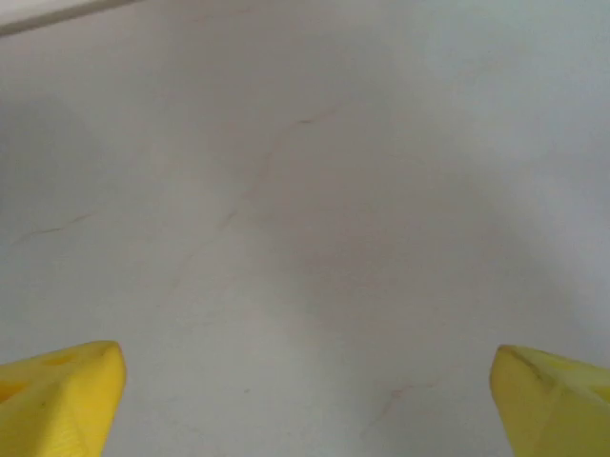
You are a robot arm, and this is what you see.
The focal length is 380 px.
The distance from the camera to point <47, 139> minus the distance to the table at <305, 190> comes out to 86 mm.
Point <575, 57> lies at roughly 280 mm from the camera.
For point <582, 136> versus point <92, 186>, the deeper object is point <92, 186>.
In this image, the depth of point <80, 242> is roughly 303 mm.
